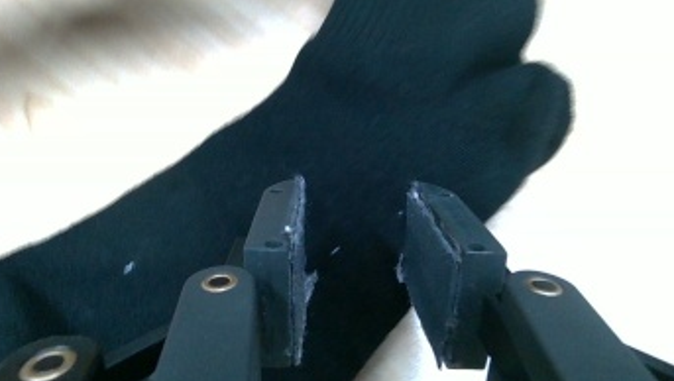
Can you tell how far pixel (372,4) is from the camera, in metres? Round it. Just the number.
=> 0.16
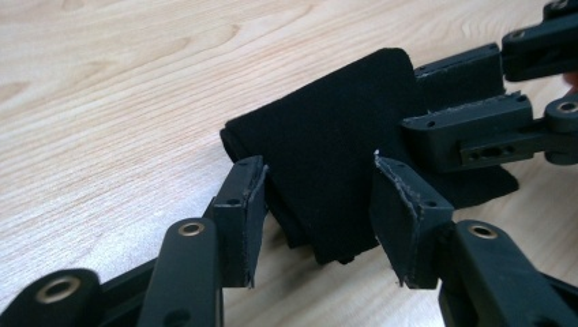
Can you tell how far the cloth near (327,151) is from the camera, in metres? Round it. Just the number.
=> 0.10
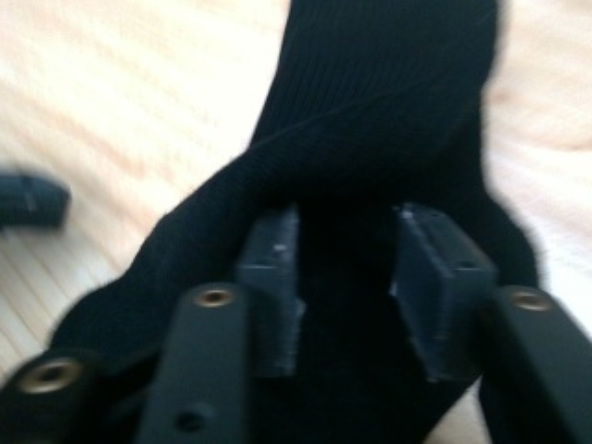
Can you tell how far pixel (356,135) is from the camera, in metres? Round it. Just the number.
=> 0.10
